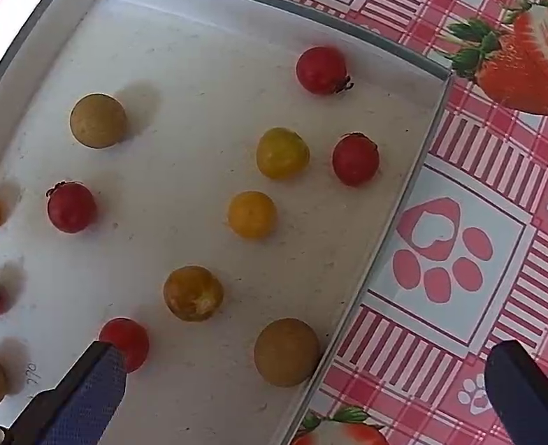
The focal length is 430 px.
Operator: Depth of point (200, 350) from the viewer? Answer in mm.
Robot: 179 mm
Operator: Find the distance between point (116, 84) and the camera. Answer in mm.
Robot: 206 mm
Operator: Estimate depth: the brown fruit seen at (286, 351). Answer in mm.
Robot: 156 mm
